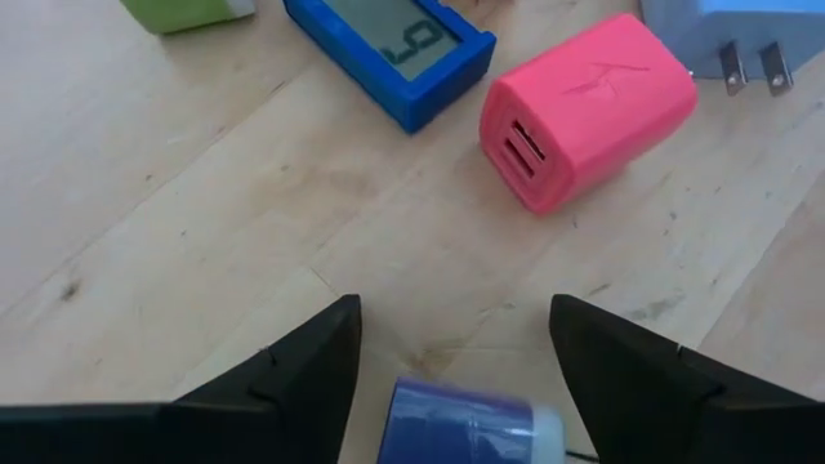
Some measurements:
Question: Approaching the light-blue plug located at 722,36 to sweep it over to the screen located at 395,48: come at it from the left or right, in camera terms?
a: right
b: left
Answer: a

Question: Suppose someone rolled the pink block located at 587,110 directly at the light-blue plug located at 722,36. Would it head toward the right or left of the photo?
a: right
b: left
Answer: a

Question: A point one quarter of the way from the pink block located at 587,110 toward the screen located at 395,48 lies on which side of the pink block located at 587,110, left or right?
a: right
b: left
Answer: b

